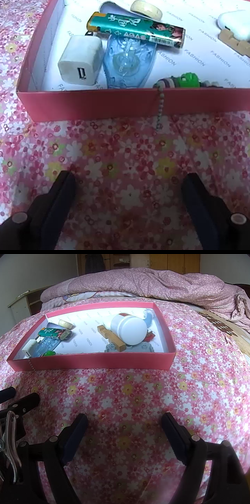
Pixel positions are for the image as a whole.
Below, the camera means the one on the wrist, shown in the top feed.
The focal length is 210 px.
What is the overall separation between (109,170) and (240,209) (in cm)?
8.7

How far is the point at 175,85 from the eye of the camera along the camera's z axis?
13.0cm

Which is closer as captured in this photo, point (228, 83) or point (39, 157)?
point (39, 157)

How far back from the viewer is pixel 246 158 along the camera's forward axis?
0.426ft

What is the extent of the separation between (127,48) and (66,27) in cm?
8.4

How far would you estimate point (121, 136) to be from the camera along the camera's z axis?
137mm

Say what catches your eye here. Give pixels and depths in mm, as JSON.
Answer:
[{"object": "green lighter", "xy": [136, 30], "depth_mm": 157}, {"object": "pink box", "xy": [182, 106], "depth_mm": 133}]

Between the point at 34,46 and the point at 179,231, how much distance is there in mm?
159

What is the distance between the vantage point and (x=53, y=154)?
0.430 feet

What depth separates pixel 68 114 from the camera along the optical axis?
135mm

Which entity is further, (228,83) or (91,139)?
(228,83)

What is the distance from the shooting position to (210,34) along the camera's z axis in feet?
0.648

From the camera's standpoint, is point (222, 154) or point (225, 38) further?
point (225, 38)

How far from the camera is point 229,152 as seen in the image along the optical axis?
0.433ft

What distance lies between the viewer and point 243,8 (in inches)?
9.19

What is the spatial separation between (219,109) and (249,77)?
62 millimetres

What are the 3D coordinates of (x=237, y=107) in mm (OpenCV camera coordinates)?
(82, -13, 141)

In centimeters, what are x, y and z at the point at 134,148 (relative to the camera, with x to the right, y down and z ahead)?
(0.6, 1.5, 13.3)
